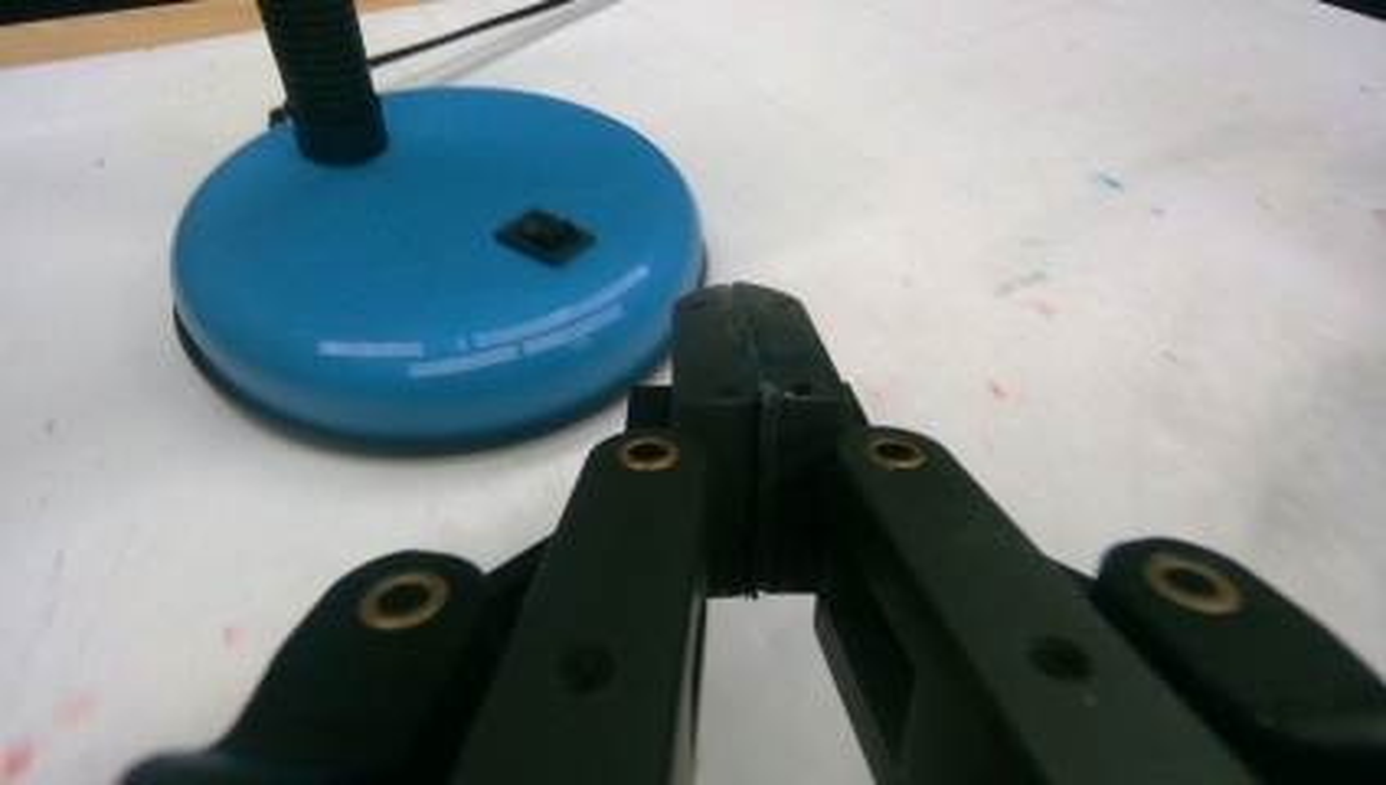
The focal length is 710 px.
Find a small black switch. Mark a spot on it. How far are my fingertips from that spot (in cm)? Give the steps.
Where the fingertips would meet: pixel (724, 362), depth: about 10.8 cm
Small black switch: pixel (544, 240), depth: about 18.1 cm
Ahead = object depth - fingertip depth = 18.1 - 10.8 = 7.3 cm
Right of the fingertips: about -4.3 cm
Down from the fingertips: about -3.4 cm
Distance = sqrt(ahead^2 + right^2 + down^2) = sqrt(7.3^2 + (-4.3)^2 + (-3.4)^2) = 9.1 cm
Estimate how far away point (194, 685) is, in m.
0.128
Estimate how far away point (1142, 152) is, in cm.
29.4
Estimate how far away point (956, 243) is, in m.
0.239
